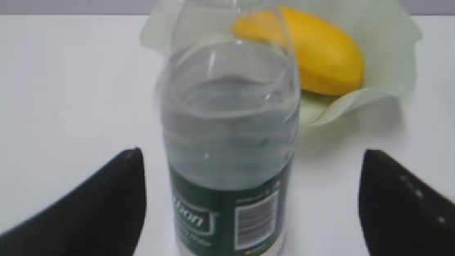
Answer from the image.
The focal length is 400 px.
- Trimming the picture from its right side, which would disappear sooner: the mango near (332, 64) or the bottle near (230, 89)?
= the mango
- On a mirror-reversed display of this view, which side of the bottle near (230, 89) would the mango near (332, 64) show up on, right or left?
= left
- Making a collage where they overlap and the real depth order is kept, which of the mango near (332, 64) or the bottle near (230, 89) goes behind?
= the mango
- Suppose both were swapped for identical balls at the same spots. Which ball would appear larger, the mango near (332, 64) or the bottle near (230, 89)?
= the bottle
